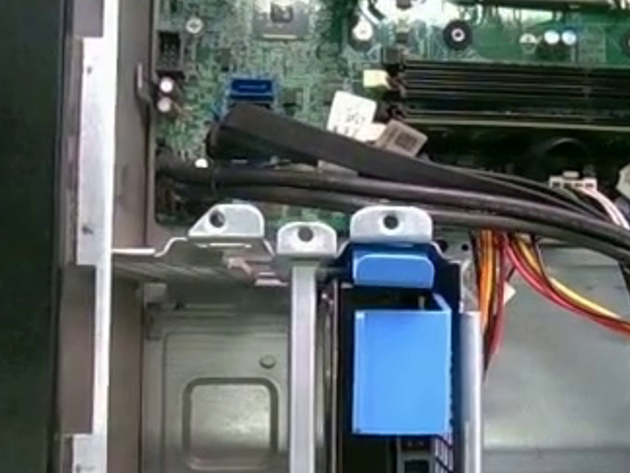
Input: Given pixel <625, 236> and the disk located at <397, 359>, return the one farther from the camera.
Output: pixel <625, 236>
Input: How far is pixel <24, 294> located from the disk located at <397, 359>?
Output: 0.073 meters
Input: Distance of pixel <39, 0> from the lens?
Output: 0.148 meters
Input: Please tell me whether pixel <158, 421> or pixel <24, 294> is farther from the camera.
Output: pixel <158, 421>
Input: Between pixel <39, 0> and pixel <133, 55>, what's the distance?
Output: 0.129 meters
